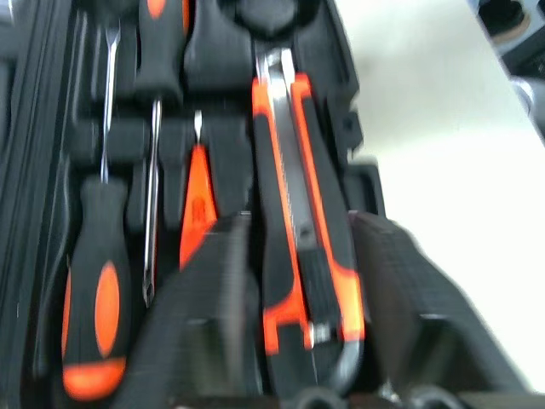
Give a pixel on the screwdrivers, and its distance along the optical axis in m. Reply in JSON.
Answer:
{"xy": [94, 298], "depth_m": 0.125}

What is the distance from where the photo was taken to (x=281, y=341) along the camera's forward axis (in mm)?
120

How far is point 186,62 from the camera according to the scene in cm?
16.5

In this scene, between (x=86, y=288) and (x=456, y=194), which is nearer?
(x=86, y=288)

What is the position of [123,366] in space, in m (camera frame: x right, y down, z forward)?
(-0.055, 0.059, 0.123)

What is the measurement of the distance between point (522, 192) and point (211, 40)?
180 millimetres

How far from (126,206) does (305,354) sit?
0.093 metres

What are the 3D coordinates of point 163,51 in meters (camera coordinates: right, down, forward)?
(-0.053, -0.075, 0.165)

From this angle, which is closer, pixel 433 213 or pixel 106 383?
pixel 106 383

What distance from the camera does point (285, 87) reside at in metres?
0.160

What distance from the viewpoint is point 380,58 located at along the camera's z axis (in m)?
0.199

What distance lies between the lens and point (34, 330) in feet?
0.393

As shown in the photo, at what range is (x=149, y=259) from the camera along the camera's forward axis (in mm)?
137

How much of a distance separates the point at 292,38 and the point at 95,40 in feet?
0.330

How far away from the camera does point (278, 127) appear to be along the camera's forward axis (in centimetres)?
15.1

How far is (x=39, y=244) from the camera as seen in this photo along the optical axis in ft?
0.421

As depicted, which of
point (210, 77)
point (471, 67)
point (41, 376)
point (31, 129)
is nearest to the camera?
point (41, 376)

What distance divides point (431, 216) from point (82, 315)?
159mm
